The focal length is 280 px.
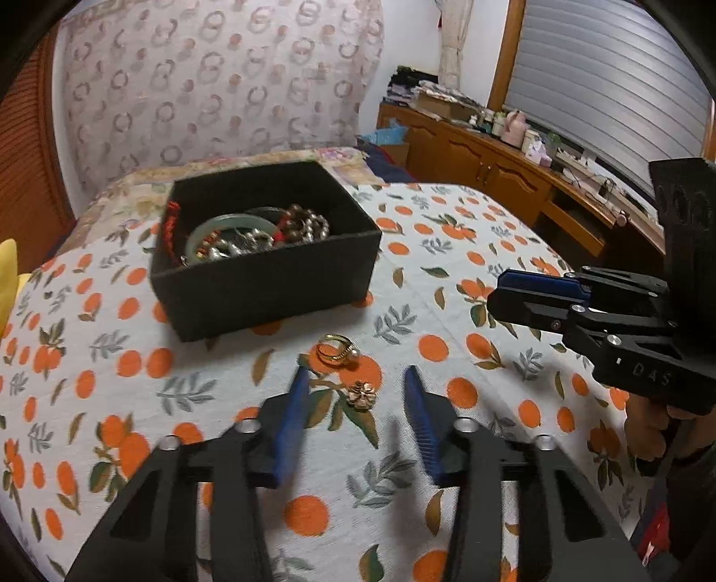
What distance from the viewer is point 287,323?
16.9cm

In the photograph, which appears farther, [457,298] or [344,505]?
[457,298]

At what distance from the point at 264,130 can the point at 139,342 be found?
6.543 ft

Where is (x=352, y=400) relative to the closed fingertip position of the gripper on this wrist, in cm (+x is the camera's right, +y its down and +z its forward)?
(-0.2, 1.5, 0.8)

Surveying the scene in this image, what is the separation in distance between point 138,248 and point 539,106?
2.04 meters

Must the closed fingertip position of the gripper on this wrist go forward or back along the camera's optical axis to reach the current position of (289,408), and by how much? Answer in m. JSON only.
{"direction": "back", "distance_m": 0.041}

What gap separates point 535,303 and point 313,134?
212.5cm

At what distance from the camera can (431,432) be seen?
0.08 meters

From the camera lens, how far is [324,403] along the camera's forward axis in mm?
138

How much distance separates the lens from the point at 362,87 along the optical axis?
1.59m

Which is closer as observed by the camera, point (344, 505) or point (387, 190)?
point (344, 505)

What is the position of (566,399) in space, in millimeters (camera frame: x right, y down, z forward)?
(159, 72, 156)

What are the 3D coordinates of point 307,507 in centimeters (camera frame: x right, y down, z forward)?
(-2.3, 9.3, 10.0)

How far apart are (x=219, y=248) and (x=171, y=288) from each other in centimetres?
7.8

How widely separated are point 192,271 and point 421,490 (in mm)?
154

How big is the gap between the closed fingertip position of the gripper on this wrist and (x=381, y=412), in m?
0.03

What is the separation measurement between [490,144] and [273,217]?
1424 mm

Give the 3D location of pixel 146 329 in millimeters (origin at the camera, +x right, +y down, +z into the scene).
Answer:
(-142, 17, 145)

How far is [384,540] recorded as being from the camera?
0.302 ft

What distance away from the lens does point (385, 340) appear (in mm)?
172

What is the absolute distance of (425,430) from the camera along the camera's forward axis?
8.2 centimetres

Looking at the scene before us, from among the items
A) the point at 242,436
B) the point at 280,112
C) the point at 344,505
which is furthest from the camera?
the point at 280,112

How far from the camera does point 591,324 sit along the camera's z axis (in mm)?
89

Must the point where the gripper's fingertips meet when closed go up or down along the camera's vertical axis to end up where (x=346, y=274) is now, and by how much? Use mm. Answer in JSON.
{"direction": "up", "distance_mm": 53}

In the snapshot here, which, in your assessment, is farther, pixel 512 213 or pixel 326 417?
pixel 512 213

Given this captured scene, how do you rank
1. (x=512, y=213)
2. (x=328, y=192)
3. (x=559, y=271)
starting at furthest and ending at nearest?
(x=512, y=213)
(x=559, y=271)
(x=328, y=192)

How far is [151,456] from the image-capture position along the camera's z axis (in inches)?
2.18
